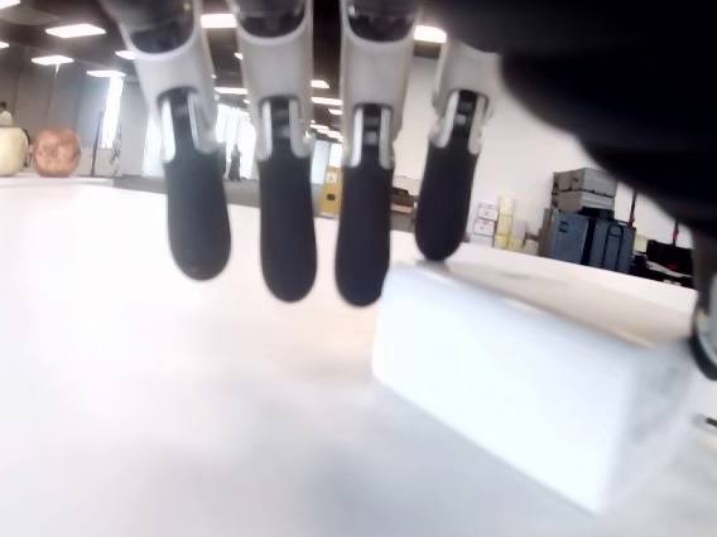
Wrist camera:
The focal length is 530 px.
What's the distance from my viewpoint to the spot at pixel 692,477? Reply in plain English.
Roughly 84 millimeters from the viewpoint.
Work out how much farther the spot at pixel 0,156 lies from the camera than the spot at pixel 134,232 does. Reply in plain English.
Looks like 275 millimeters.
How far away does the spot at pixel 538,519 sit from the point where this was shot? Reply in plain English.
Close to 70 millimeters.
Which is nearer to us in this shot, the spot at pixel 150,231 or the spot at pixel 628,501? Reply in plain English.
Pretty sure it's the spot at pixel 628,501.
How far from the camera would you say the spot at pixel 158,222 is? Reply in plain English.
Somewhere near 343 millimeters.
